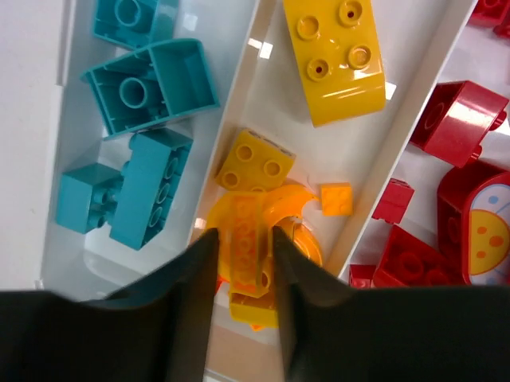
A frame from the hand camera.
### How broad is the orange lego at (337, 194) in inches? Answer in JSON.
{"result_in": 0.6}

### Is the orange lego at (337, 194) or the glossy red lego at (463, 111) the nearer one? Answer in JSON.
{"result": "glossy red lego"}

